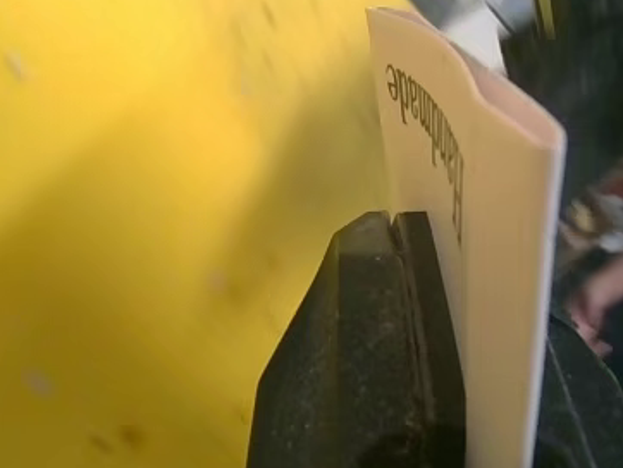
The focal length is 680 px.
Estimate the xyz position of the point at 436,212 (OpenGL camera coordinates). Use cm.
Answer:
(1.4, 0.2, -7.2)

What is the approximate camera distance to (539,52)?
15.2 cm

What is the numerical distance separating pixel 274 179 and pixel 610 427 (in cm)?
14.2

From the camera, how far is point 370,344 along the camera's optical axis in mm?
65

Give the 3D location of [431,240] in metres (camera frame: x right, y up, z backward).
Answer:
(0.013, -0.001, -0.074)

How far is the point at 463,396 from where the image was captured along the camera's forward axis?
6.1 cm

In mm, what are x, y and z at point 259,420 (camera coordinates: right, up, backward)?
(-5, -17, -63)

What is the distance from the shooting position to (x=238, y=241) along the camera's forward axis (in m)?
0.171

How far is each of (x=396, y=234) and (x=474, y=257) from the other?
0.021 meters

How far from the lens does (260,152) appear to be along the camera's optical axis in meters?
0.196

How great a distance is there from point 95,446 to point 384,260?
0.235 feet

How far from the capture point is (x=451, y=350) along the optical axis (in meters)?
0.064

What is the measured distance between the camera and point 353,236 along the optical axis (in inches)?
3.18

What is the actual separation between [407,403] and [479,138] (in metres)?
0.024

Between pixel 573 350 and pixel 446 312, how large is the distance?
1.3 cm

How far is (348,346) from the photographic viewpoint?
0.213 feet

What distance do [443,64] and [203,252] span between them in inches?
3.97

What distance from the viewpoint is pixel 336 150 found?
0.225 meters
